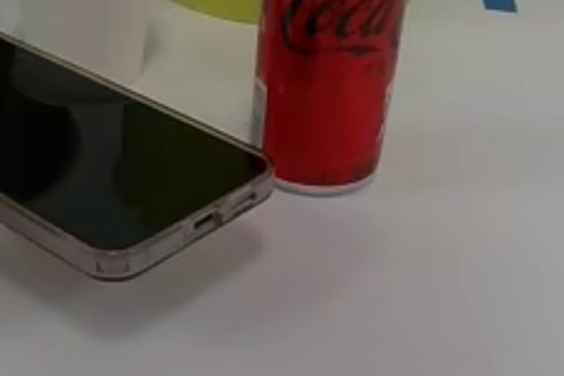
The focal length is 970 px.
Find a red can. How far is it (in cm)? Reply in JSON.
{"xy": [337, 35], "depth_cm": 33.3}
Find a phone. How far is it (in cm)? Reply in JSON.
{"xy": [38, 144], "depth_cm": 31.8}
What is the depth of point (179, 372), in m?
0.290
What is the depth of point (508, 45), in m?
0.515
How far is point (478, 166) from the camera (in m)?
0.405
